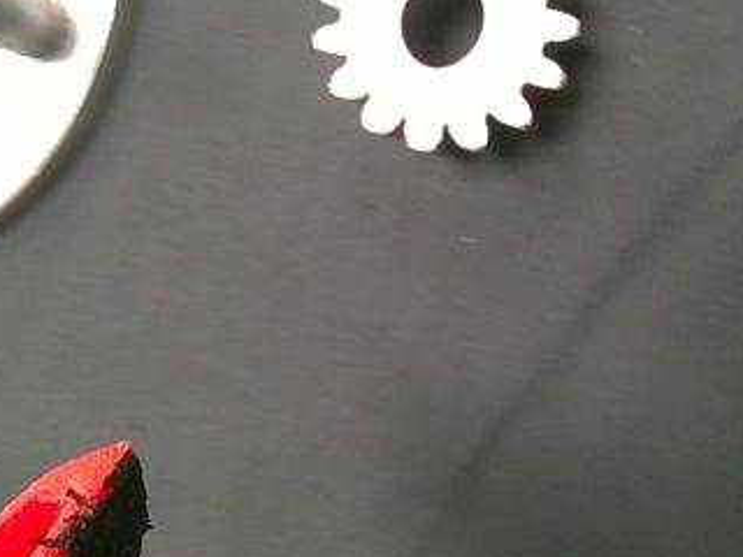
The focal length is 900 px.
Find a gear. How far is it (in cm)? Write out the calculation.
Position in the image: (416, 96)
Opposite edges: (341, 14), (577, 25)
Apparent size = sqrt((577 - 341)**2 + (25 - 14)**2) = 236 px
Actual size ~ 3.9 cm
Distance from the camera = focal length * actual size / apparent size = 900 * 3.9 / 236 = 14.9 cm
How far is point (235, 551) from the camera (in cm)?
18.6
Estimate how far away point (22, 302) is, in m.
0.19
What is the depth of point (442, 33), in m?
0.17
